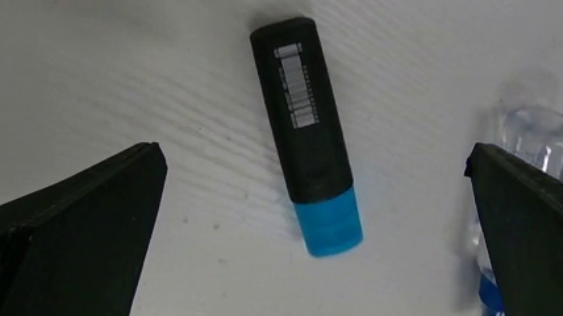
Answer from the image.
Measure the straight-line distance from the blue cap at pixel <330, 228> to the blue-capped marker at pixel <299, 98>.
6.2 cm
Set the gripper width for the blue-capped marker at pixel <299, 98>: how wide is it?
2.5 cm
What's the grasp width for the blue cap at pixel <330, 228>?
2.5 cm
